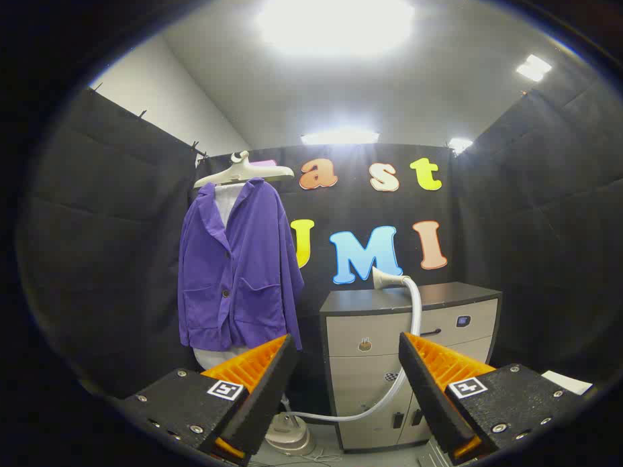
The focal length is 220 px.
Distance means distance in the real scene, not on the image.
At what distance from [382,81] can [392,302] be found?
2786 millimetres

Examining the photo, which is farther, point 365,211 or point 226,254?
point 365,211

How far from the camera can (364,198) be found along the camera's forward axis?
1.135 m

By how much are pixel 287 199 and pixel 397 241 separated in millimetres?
637

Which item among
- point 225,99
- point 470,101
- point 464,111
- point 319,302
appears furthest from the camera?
point 225,99

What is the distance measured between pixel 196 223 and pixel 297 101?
2758 millimetres

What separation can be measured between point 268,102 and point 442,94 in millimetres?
2297

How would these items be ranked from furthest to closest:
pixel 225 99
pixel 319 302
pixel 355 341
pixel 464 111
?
pixel 225 99
pixel 464 111
pixel 319 302
pixel 355 341

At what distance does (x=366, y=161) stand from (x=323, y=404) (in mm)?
1584

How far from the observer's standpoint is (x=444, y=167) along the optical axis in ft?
3.711

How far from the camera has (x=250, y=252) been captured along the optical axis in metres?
0.577

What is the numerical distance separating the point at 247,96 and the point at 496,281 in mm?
3436

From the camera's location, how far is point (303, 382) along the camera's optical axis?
858mm

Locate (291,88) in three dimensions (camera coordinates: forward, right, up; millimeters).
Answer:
(2248, -353, 2136)

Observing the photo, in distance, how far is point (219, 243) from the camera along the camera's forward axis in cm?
59.0

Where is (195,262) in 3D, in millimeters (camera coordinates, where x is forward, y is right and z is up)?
(595, -356, -92)

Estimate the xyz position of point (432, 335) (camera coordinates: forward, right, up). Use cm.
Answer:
(42.9, 28.9, -29.1)

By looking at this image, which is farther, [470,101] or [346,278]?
[470,101]

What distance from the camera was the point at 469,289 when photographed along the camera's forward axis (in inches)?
20.83

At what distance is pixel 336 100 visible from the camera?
7.966ft

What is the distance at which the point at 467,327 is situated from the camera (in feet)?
1.348

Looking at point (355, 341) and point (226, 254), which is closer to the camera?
point (355, 341)

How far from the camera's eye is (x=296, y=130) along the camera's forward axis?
3.162 meters
